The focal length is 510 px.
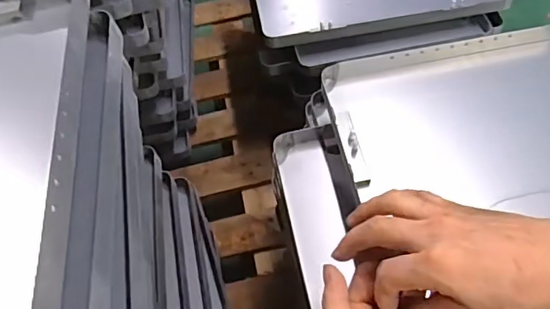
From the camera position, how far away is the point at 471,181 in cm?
80.4

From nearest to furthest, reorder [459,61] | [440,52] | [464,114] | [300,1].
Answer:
[440,52] → [459,61] → [464,114] → [300,1]

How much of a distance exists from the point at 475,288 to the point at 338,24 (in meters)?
0.63

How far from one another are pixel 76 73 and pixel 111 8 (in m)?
0.34

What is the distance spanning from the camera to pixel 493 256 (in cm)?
30.6

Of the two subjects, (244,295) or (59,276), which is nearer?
(59,276)

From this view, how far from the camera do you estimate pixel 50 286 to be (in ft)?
1.04

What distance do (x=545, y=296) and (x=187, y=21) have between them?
1.02 metres

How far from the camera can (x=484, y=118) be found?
0.78 meters

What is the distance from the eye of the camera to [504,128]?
2.455ft

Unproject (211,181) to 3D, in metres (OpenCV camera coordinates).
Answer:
(-0.127, 0.054, 1.043)

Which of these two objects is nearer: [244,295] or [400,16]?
[400,16]

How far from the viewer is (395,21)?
865 millimetres

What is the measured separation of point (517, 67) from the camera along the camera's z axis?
720 millimetres

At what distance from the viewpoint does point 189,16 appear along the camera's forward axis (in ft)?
3.86

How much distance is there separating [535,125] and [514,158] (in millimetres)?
61

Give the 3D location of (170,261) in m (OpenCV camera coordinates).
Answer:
(-0.139, 0.143, 0.709)

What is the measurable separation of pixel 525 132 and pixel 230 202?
0.56 m

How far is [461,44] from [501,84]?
0.16m

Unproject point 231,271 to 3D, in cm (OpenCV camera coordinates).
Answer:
(-8.6, 23.4, 105.1)

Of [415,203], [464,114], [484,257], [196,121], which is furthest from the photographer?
[196,121]

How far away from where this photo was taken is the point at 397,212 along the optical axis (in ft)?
1.21

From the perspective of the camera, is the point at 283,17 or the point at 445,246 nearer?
the point at 445,246
